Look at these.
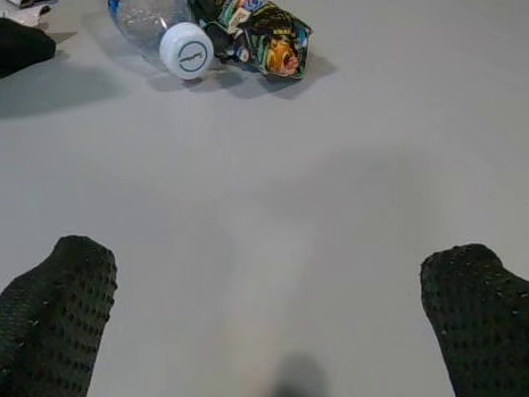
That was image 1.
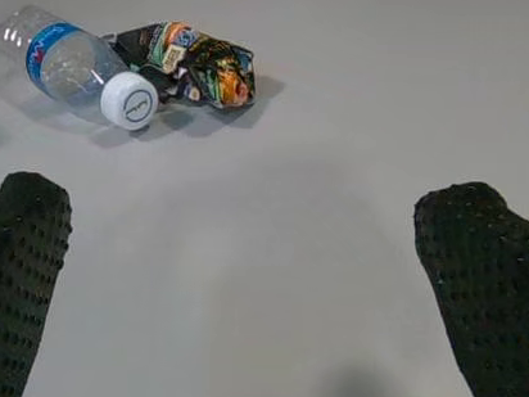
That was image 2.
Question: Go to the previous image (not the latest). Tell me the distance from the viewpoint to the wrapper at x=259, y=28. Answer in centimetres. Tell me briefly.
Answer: About 27.1 cm.

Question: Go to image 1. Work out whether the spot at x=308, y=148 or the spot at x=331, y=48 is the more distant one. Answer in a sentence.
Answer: The farther one is the spot at x=331, y=48.

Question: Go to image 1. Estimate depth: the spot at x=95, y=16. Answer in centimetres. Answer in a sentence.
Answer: It's about 38.4 cm away.

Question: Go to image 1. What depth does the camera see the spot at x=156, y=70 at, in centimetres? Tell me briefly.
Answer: Around 30.6 cm.

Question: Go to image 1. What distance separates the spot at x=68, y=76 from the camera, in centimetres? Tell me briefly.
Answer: Somewhere near 30.3 cm.

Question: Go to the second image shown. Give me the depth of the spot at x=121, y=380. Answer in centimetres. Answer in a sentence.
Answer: It's 17.4 cm away.

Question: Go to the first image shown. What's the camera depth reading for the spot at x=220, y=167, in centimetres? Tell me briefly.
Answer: Roughly 22.5 cm.

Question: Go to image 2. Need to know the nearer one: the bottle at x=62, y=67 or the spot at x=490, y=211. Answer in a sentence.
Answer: The closer one is the spot at x=490, y=211.

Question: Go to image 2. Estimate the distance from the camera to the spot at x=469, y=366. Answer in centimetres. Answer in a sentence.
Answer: I'd say 8.8 cm.

